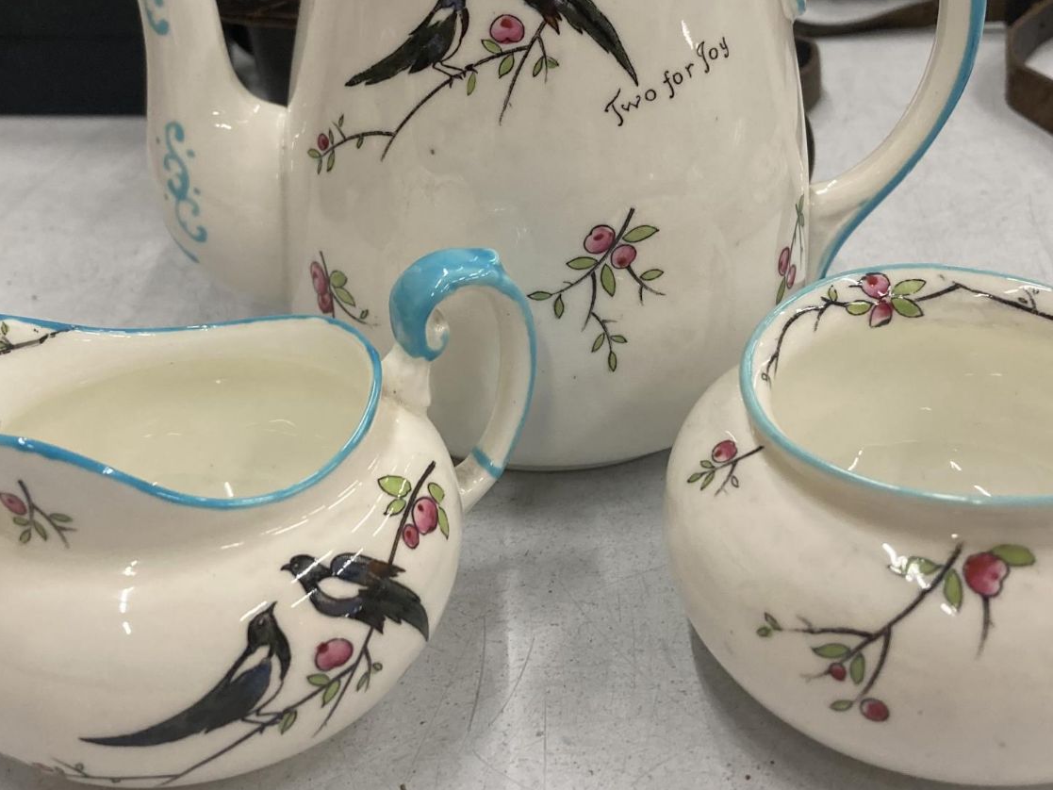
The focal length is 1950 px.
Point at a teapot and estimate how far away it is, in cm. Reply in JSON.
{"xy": [535, 60], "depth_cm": 34.1}
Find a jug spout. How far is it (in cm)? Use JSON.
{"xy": [193, 84], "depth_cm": 38.1}
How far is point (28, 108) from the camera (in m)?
0.571
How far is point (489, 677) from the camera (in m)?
0.346
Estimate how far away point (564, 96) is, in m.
0.343
